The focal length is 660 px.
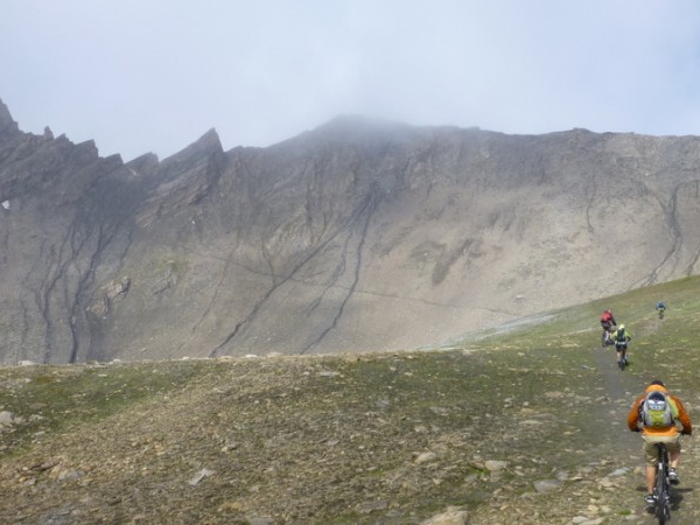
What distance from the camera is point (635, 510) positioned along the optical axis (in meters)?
11.3

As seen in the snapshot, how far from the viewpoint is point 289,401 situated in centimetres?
2029

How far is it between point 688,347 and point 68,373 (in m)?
26.1

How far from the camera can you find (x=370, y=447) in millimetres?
16392

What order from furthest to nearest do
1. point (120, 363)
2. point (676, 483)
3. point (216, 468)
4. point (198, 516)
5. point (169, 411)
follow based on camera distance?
point (120, 363), point (169, 411), point (216, 468), point (198, 516), point (676, 483)

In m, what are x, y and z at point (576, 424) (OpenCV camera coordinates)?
(6.37, 4.54, 18.14)

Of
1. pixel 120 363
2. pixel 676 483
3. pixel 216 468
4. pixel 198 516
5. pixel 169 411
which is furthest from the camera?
pixel 120 363

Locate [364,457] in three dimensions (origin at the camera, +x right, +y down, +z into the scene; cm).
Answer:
(36, 466, 1575)

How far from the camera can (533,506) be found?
475 inches

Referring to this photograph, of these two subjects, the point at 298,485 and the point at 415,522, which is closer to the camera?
the point at 415,522

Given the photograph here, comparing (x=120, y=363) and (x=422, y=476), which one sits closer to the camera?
(x=422, y=476)

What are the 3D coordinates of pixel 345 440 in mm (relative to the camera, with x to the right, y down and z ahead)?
(-93, 4569, 16982)

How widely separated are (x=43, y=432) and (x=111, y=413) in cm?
201

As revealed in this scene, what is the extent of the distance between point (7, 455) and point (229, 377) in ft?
23.8

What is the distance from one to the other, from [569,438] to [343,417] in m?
6.18

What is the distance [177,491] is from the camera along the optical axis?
14859mm

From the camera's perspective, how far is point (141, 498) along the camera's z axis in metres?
14.7

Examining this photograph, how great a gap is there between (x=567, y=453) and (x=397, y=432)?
4.42m

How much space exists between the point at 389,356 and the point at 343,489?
11.9 meters

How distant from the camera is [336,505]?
13.3 metres

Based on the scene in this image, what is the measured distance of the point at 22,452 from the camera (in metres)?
18.3

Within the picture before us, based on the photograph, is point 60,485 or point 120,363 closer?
point 60,485

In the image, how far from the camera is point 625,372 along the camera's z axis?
85.4ft
